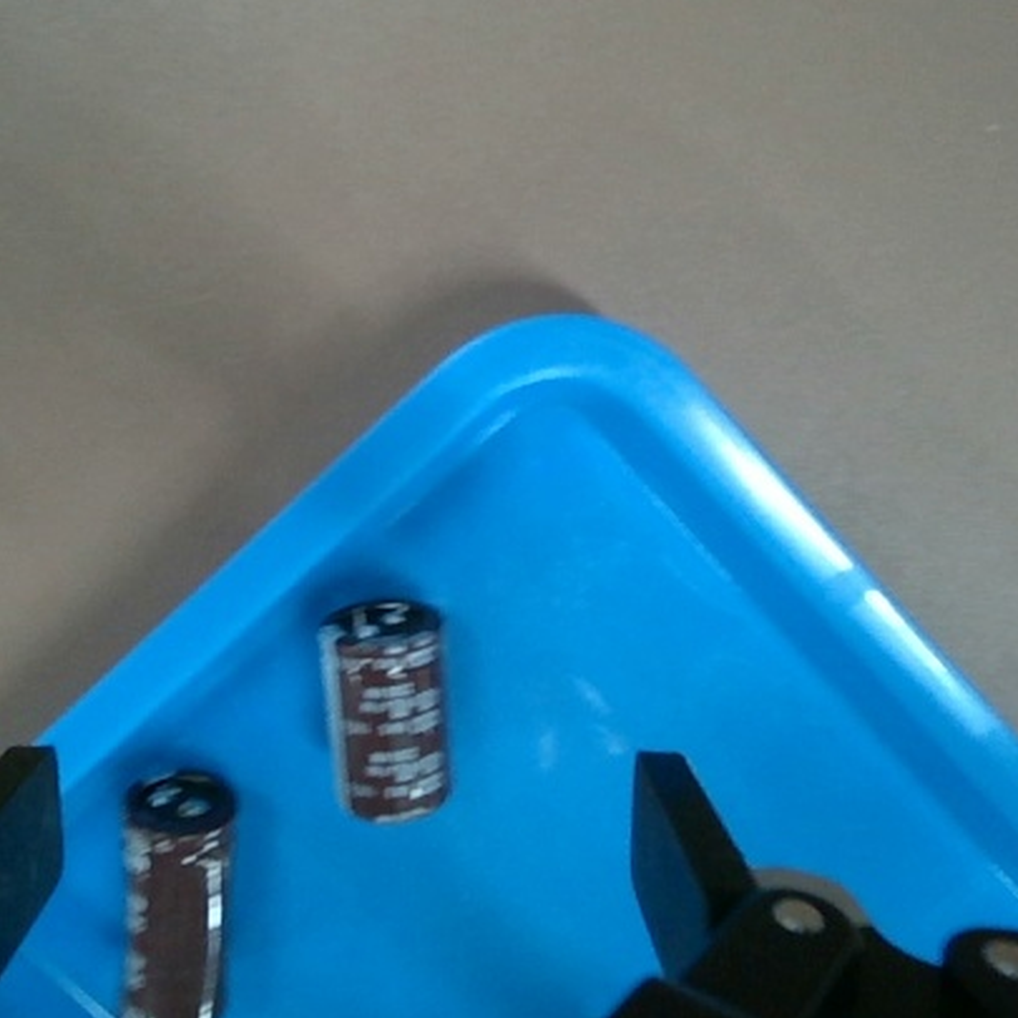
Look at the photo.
1. Before I do anything, I need to know how wide the dark brown capacitor seen at (x=380, y=644) is. (Unit: inches)
around 1.0 in
2. What is the maximum extent of the dark brown capacitor seen at (x=380, y=644) in inches?
around 2.0 in
3. How far into the scene is the blue tray seen at (x=632, y=576), counting from the camera in inches?
around 9.6 in
4. Let me check the distance from the dark brown capacitor seen at (x=380, y=644) to the blue tray seen at (x=632, y=576). (Unit: inches)
around 2.7 in
